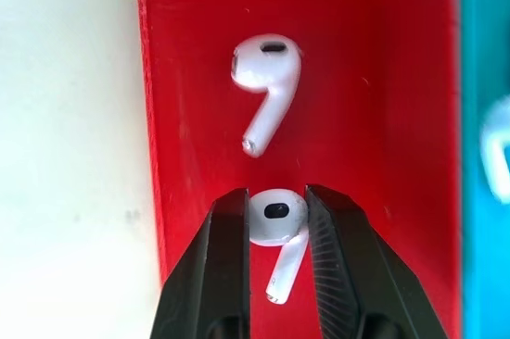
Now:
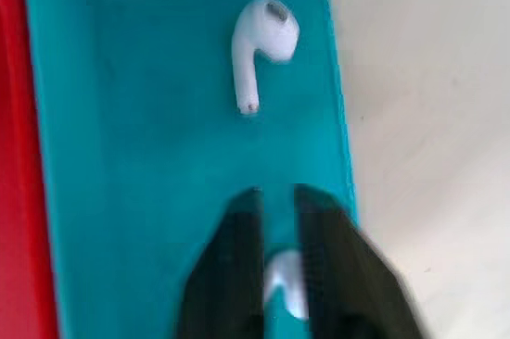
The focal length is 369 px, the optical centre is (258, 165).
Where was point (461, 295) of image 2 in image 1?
out of view
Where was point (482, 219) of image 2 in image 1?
out of view
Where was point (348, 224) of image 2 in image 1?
on the gripper
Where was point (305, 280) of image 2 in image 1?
on the gripper
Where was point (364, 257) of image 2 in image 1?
on the gripper
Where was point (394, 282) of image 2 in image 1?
on the gripper
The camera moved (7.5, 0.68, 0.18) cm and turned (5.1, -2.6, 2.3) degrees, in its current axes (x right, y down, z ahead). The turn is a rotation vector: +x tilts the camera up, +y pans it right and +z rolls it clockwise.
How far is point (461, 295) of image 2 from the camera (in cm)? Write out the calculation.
Match in image 1: out of view, so can't triangulate
Depth by eye ≈ 14.9 cm
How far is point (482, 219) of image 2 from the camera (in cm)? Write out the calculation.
Match in image 1: out of view, so can't triangulate
Depth by eye ≈ 15.0 cm
